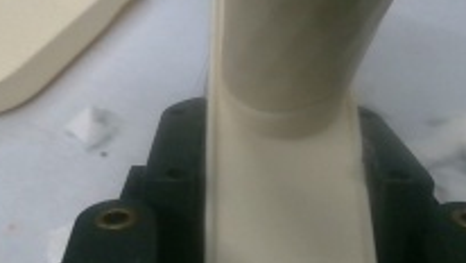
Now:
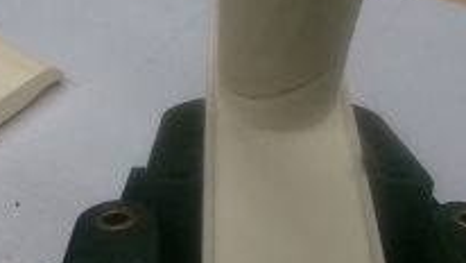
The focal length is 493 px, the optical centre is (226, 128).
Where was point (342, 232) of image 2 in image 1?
moved
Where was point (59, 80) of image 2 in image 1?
out of view
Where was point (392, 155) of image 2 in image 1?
on the gripper
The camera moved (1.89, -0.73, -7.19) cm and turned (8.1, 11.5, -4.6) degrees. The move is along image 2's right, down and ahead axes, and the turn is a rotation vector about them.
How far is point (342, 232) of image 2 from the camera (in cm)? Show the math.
Same point in image 1: it moved, so can't triangulate
Estimated depth ≈ 7.7 cm
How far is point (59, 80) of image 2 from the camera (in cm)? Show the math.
Same point in image 1: out of view, so can't triangulate
Estimated depth ≈ 31.2 cm
